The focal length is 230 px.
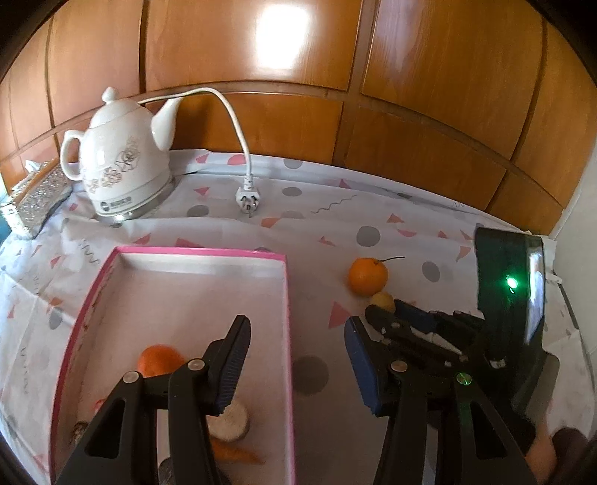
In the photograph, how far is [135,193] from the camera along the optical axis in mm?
247

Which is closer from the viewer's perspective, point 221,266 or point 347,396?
point 347,396

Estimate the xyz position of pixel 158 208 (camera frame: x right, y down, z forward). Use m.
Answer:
(-0.197, -0.073, 0.281)

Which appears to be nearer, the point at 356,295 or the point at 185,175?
the point at 356,295

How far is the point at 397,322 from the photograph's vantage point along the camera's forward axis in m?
0.161

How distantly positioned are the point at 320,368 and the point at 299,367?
0.66 inches

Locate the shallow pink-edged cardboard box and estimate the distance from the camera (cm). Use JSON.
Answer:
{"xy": [285, 317], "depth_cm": 17.2}

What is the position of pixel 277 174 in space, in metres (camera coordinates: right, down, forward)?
(-0.030, -0.138, 0.353)

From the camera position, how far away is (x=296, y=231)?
260mm

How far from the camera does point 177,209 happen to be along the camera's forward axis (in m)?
0.279

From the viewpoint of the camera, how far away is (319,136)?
0.341 m

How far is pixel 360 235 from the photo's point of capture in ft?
0.879

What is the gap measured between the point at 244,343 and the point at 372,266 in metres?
0.150

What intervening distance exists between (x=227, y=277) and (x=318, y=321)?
0.304ft

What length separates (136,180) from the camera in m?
0.237

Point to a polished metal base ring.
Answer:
(149, 207)

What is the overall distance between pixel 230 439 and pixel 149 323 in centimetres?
12.2

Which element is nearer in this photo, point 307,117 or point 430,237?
point 430,237

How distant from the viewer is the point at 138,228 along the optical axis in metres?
0.241
